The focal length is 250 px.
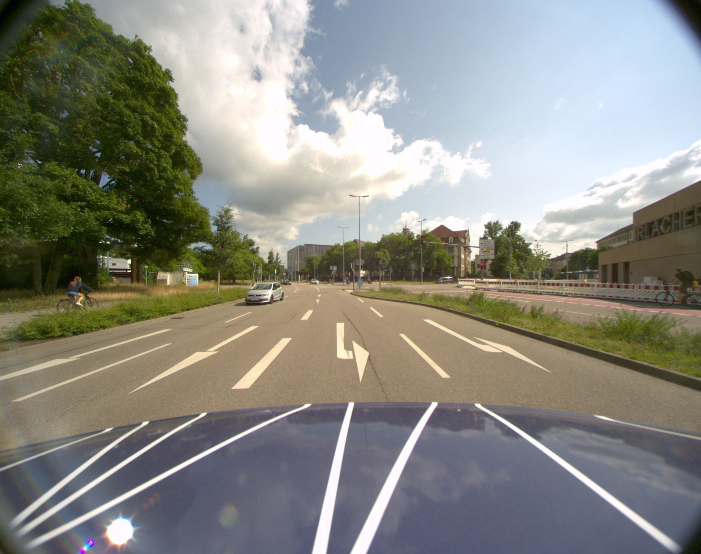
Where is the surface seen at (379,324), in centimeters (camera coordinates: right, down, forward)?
(97, 159, 880)

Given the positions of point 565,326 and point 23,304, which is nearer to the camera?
point 565,326

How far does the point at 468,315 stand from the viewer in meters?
9.50

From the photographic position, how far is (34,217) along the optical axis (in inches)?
242

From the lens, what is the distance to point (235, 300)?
1805 cm

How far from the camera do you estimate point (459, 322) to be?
28.9 ft

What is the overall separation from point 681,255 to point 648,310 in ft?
39.3

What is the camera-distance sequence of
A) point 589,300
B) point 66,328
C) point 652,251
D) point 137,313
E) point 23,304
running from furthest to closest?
point 652,251
point 589,300
point 23,304
point 137,313
point 66,328

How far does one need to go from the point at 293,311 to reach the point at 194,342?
6.20m

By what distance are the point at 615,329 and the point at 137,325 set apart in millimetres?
15043

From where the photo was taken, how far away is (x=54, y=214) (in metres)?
6.43

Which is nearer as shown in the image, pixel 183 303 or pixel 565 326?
pixel 565 326

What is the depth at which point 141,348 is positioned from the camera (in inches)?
255

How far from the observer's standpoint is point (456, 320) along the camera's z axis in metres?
9.08

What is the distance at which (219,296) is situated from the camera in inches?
639

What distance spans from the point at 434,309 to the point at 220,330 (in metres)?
9.09

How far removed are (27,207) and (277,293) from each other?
11754 millimetres

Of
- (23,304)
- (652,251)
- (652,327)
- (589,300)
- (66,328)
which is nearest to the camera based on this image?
(652,327)

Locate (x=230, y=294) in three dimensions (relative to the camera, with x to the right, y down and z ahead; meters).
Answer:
(-9.21, 1.09, 18.64)

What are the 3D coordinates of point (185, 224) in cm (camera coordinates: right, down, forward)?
(-1262, -415, 1868)

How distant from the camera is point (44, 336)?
268 inches

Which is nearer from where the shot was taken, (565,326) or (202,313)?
(565,326)

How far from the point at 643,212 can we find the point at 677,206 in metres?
4.76
